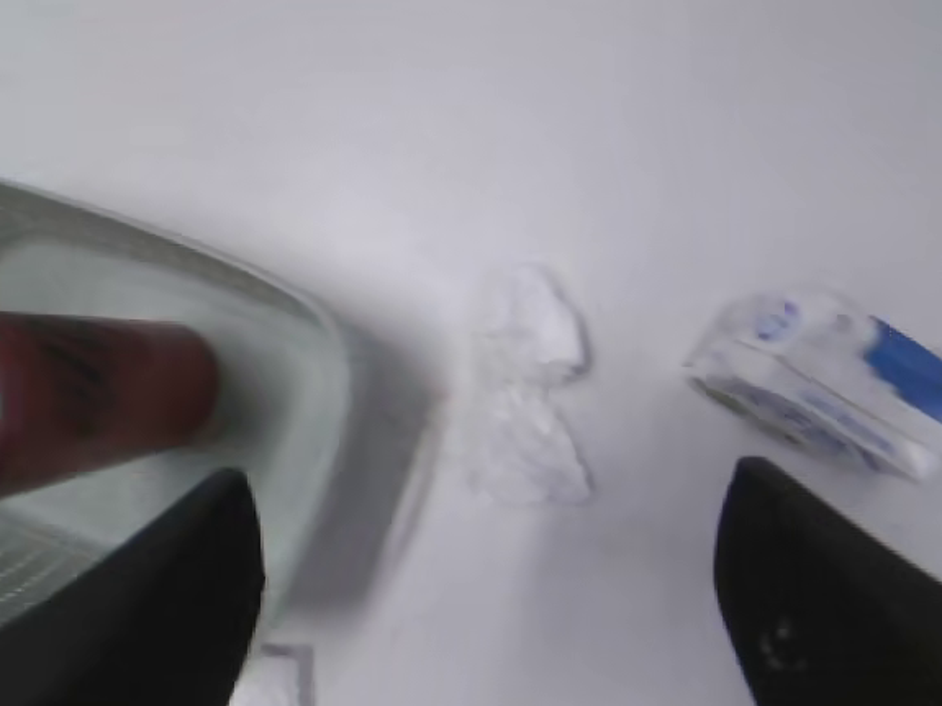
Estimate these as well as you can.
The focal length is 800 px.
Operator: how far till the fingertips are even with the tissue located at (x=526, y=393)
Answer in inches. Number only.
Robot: 7.5
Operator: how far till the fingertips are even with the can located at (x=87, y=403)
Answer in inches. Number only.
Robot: 4.7
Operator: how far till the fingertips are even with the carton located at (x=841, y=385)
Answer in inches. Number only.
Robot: 4.3
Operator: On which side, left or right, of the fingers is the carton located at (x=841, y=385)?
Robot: right
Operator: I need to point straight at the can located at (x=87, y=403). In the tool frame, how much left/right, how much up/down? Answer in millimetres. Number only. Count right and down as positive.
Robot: (-119, 39)
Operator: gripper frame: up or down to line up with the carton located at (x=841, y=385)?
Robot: down
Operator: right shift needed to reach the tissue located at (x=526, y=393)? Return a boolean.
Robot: true
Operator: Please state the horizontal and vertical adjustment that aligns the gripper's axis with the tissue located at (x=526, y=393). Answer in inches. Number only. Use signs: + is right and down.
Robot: (0.7, 2.9)
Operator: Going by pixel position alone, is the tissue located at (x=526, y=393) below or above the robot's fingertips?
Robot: above
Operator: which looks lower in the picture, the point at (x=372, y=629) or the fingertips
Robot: the point at (x=372, y=629)
